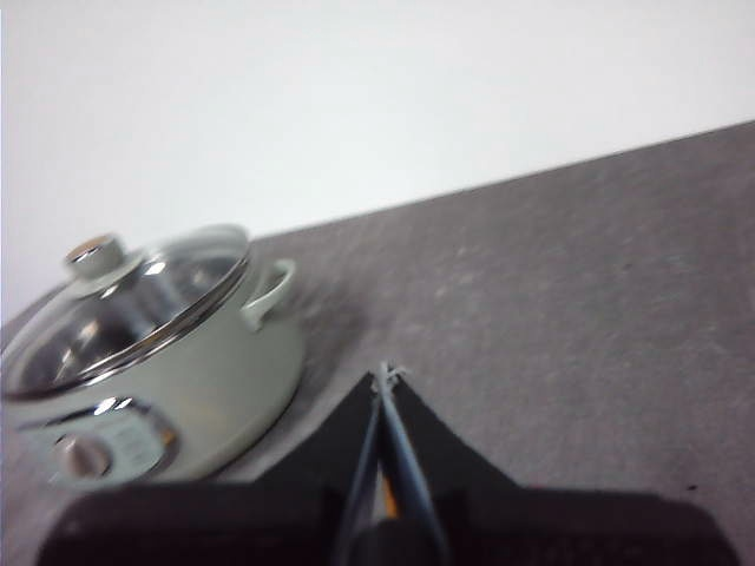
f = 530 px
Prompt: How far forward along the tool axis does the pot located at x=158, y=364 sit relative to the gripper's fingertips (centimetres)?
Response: about 20.5 centimetres

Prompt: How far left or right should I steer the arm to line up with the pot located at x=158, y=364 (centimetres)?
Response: left 15.6 centimetres

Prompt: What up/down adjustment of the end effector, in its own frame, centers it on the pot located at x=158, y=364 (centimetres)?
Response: down 11.3 centimetres

